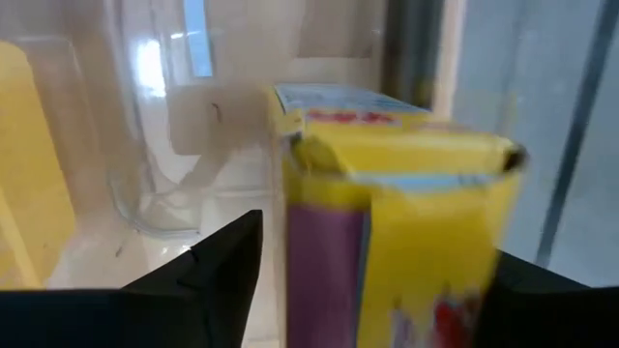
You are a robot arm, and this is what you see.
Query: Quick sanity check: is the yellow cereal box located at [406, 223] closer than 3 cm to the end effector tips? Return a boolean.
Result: False
